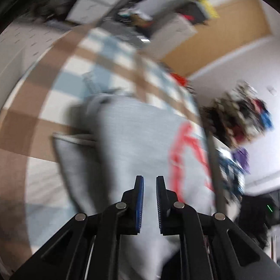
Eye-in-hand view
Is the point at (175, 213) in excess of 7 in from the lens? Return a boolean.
false
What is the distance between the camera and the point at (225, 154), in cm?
It's about 53.9 cm away.
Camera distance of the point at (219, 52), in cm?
Around 158.3 cm.
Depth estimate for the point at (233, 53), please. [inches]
Somewhere near 59.3 in.
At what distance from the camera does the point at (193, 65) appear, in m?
It's 1.940 m away.
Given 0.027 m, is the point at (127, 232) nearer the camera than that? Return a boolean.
false
